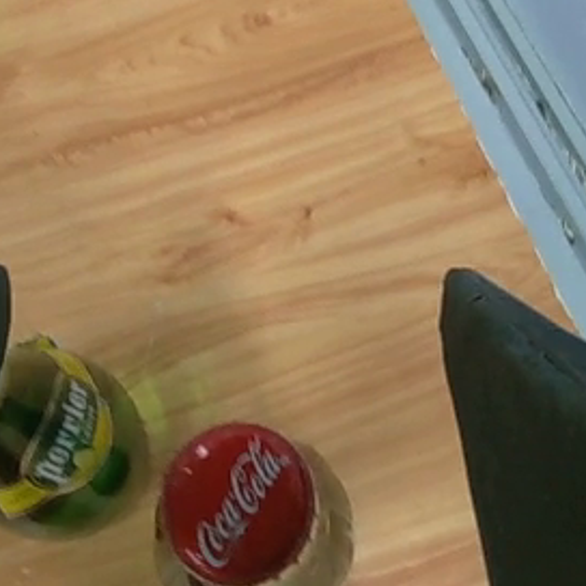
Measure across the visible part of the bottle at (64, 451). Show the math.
Real size: about 6.4 cm
Endpoints: (39, 536), (92, 363)
Apparent size = sqrt((92 - 39)^2 + (536 - 363)^2) = 181 px
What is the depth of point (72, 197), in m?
0.437
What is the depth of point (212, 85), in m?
0.465
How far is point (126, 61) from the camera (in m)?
0.473
